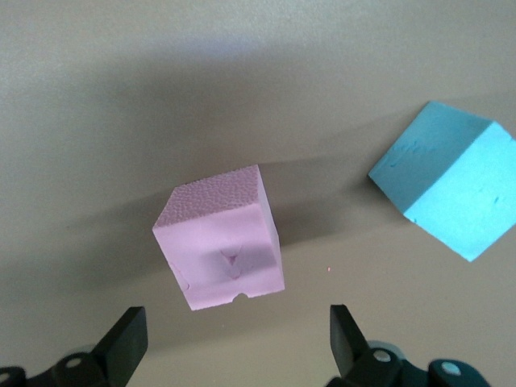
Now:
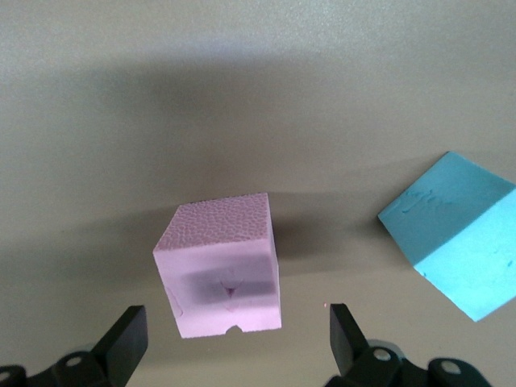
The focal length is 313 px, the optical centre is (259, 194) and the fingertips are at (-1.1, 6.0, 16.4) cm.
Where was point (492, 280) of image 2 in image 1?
[481, 219]
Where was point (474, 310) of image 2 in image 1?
[468, 250]
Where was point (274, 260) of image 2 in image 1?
[270, 224]
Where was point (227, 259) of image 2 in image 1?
[224, 227]
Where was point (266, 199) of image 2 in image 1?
[257, 170]
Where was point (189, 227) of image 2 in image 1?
[185, 204]
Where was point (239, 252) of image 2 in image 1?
[234, 220]
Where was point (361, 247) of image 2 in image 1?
[357, 208]
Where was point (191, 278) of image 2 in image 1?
[192, 251]
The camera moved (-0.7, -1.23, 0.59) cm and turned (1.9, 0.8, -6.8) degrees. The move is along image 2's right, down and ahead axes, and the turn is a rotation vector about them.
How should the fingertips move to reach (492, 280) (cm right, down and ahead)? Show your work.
In image 1: (481, 219)
Lens distortion: small
With the camera's turn undone = (481, 219) rotated by (-1.9, -0.8, 6.8) degrees = (470, 255)
Parallax in y = 255 − 280 = -25 px
Pixels from centre = 255 − 194 = 61 px
Depth = (focal length × move down − pixels from centre × move ahead) / parallax = (313 × (-1.23) − 61 × 0.59) / (-25) = (-384.99 − 35.99) / (-25) = -420.98 / (-25) = 16.8 cm
Right of the camera = (x − centre x) × depth / focal length = (492 − 259) × 16.8 / 313 = 12.5 cm
Down from the camera = (y − centre y) × depth / focal length = (280 − 194) × 16.8 / 313 = 4.6 cm
From the fingertips = (right, down, depth) − fingertips = (12.5, 4.6, 16.8) − (-1.1, 6.0, 16.4) = (13.6, -1.4, 0.4) cm
Would the fingertips close on that exact spot? no
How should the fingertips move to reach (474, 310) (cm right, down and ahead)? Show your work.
In image 1: (468, 250)
Lens distortion: small
With the camera's turn undone = (468, 250) rotated by (-1.9, -0.8, 6.8) degrees = (455, 284)
Parallax in y = 284 − 310 = -26 px
Pixels from centre = 284 − 194 = 90 px
Depth = (focal length × move down − pixels from centre × move ahead) / parallax = (313 × (-1.23) − 90 × 0.59) / (-26) = (-384.99 − 53.1) / (-26) = -438.09 / (-26) = 16.8 cm
Right of the camera ≈ 11.7 cm
Down from the camera ≈ 6.3 cm
From the fingertips = (right, down, depth) − fingertips = (11.7, 6.3, 16.8) − (-1.1, 6.0, 16.4) = (12.8, 0.3, 0.4) cm
Would the fingertips close on that exact spot? no
